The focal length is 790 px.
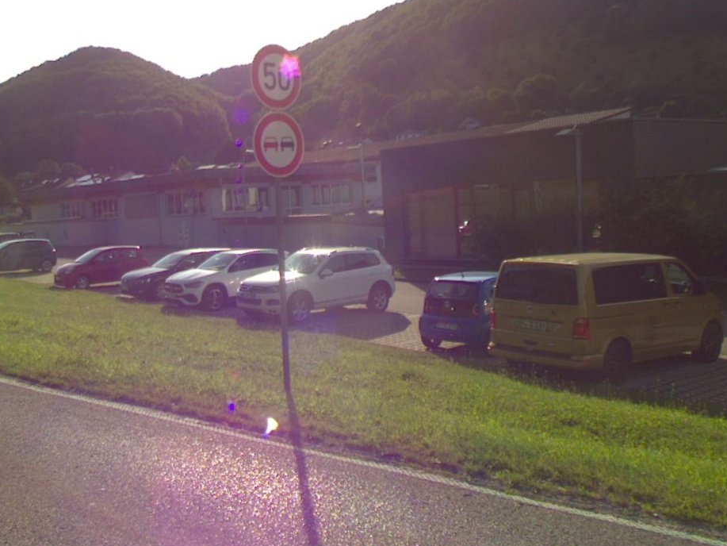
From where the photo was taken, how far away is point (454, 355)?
15899 millimetres

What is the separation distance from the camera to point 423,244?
33312mm

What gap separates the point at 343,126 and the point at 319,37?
82cm

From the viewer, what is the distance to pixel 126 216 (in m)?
56.3

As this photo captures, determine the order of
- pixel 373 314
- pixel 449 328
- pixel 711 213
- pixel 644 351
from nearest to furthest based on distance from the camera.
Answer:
1. pixel 644 351
2. pixel 449 328
3. pixel 373 314
4. pixel 711 213

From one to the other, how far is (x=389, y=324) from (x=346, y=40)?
13356 mm

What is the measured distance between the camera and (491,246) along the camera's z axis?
92.0 ft

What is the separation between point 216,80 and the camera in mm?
6981

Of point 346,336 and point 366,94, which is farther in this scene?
point 346,336

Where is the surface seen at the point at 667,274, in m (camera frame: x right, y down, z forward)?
(5.01, 0.00, 14.42)

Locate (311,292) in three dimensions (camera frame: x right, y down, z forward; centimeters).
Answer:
(-135, 47, 1990)

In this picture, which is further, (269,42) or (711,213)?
(711,213)

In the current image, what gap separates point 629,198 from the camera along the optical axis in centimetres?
2429

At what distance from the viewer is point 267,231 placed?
1793 inches

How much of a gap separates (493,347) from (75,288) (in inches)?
748

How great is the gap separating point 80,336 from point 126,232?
1837 inches

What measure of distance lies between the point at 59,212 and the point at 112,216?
1020 cm

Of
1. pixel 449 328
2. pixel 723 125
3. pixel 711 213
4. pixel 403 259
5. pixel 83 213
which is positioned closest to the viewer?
pixel 449 328

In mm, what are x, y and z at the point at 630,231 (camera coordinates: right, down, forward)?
(7663, -1250, 24839)

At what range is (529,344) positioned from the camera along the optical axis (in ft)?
43.9

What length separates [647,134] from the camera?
2718 cm

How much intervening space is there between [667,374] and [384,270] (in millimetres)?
8951

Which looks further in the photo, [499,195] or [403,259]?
[403,259]
